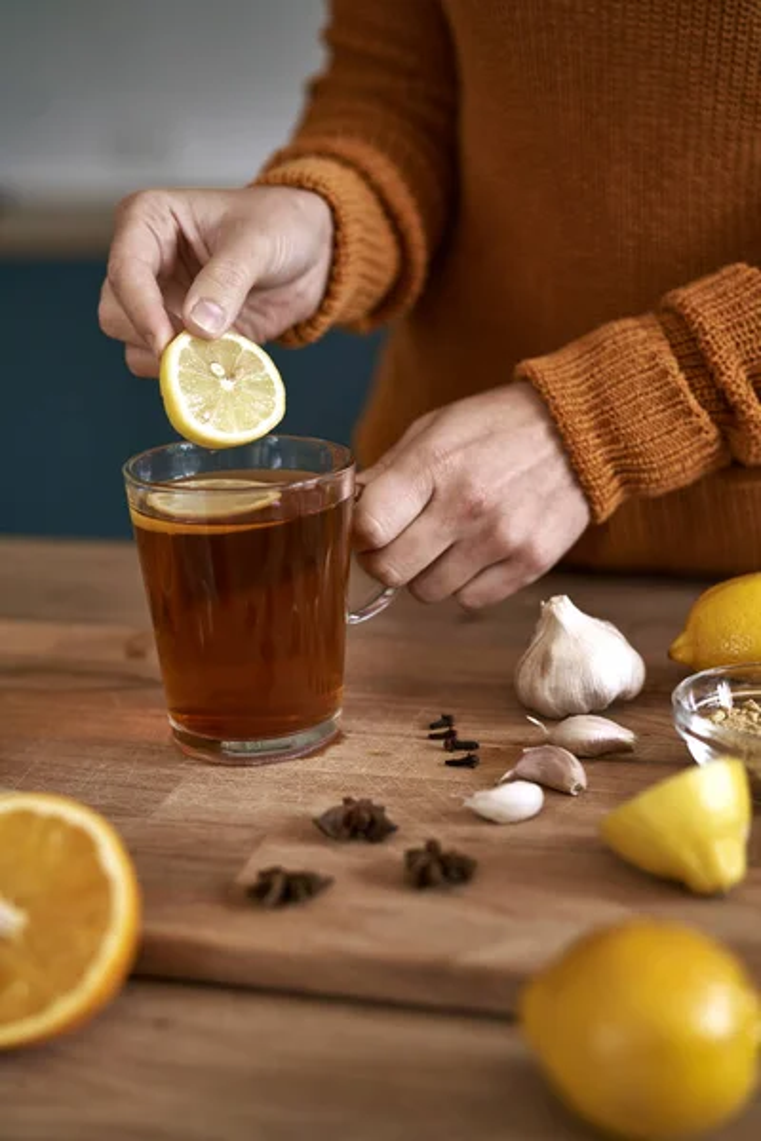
What's farther from the viewpoint: pixel (x=510, y=231) or the lemon slice at (x=214, y=501)?
Answer:
pixel (x=510, y=231)
What's farther from the viewpoint: the ribbed sweater cuff at (x=626, y=413) or the star anise at (x=286, y=887)?
Answer:
ribbed sweater cuff
What's farther from the viewpoint: pixel (x=455, y=227) or the glass mug?
Answer:
pixel (x=455, y=227)
What's farther from the viewpoint: pixel (x=611, y=965) or pixel (x=514, y=474)?
Answer:
pixel (x=514, y=474)
What's the distance between the glass mug at (x=250, y=592) and the lemon slice at (x=214, y=501)? (Unit: meters) Leave out the unit.
Answer:
0.039
